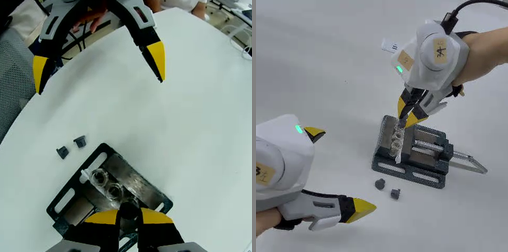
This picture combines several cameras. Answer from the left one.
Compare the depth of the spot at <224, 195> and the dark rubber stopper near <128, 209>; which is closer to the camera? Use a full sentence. Looking at the spot at <224, 195> and the dark rubber stopper near <128, 209>, what sits nearer the lens is the dark rubber stopper near <128, 209>.
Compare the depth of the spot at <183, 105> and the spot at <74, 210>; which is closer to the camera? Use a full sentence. Looking at the spot at <183, 105> and the spot at <74, 210>, what sits nearer the lens is the spot at <74, 210>.
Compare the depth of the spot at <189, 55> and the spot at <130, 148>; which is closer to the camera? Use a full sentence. Looking at the spot at <189, 55> and the spot at <130, 148>, what sits nearer the lens is the spot at <130, 148>.
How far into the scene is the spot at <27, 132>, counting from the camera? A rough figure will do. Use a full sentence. Seen from the camera, the spot at <27, 132> lies at a depth of 8 in.
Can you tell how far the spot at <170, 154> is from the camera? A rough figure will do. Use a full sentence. The range from the camera to the spot at <170, 154> is 8 in.
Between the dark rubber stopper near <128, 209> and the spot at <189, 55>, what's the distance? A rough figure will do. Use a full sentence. The dark rubber stopper near <128, 209> and the spot at <189, 55> sit about 12 in from each other.
